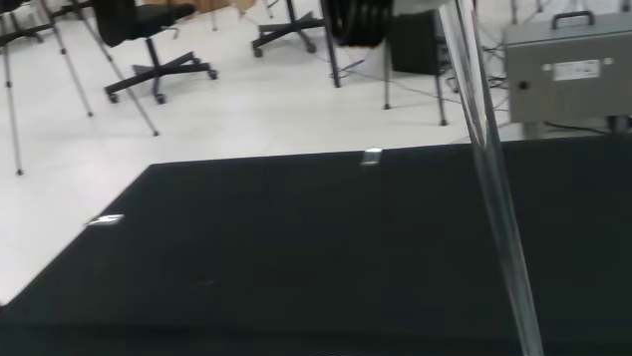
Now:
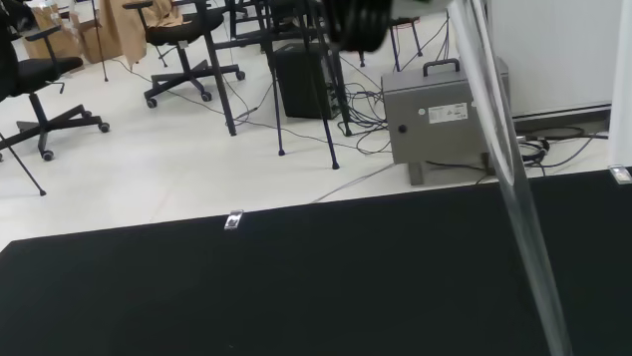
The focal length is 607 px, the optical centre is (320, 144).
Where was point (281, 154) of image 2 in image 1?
[387, 108]
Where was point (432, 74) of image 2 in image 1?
[562, 27]
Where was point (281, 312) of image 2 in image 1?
[433, 248]
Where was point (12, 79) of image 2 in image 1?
[130, 23]
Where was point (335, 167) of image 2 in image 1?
[443, 123]
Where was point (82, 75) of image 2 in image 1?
[193, 23]
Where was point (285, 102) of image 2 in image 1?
[393, 55]
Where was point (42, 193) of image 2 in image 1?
[156, 134]
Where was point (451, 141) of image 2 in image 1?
[576, 100]
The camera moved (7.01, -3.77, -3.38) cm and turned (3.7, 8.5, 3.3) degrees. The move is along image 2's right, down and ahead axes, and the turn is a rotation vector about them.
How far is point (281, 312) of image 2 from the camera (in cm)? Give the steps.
In image 1: (433, 248)
Lens distortion: small
Without the rotation = (433, 248) rotated by (-3.7, -8.5, -3.3) degrees = (349, 283)
Parallax in x = 349 − 281 = 68 px
Pixels from centre = 349 − 320 = 29 px
Depth = (focal length × move right − pixels from centre × move ahead) ÷ parallax = (607 × 7.01 − 29 × (-3.38)) ÷ 68 = (4255.07 − (-98.02)) ÷ 68 = 4353.09 ÷ 68 = 64.0 cm
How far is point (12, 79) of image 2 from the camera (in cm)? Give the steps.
In image 1: (130, 23)
Lens distortion: small
Without the rotation = (130, 23) rotated by (-3.7, -8.5, -3.3) degrees = (22, 72)
Parallax in x = 22 − 12 = 10 px
Pixels from centre = 22 − 320 = -298 px
Depth = (focal length × move right − pixels from centre × move ahead) ÷ parallax = (607 × 7.01 − (-298) × (-3.38)) ÷ 10 = (4255.07 − 1007.24) ÷ 10 = 3247.83 ÷ 10 = 324.8 cm
